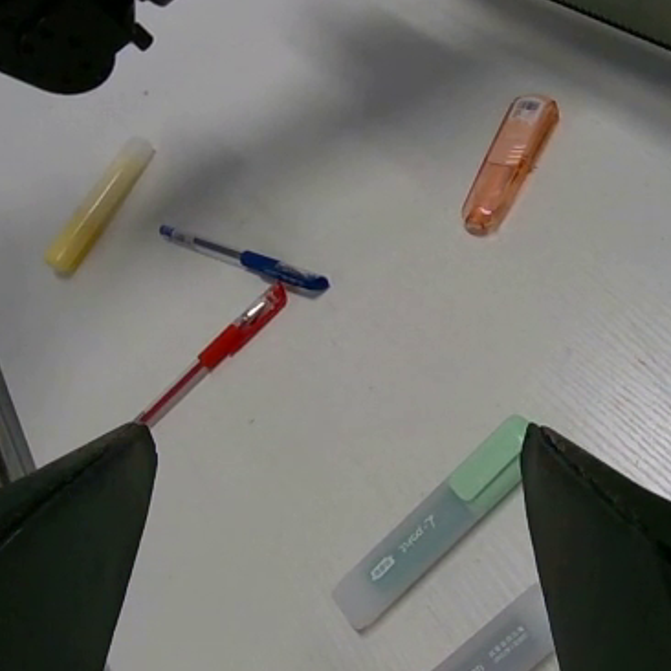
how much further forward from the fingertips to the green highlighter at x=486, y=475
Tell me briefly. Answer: 3 in forward.
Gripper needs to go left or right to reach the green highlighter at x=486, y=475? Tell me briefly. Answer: Right.
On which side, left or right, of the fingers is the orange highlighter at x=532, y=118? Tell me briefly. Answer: Easy: right.
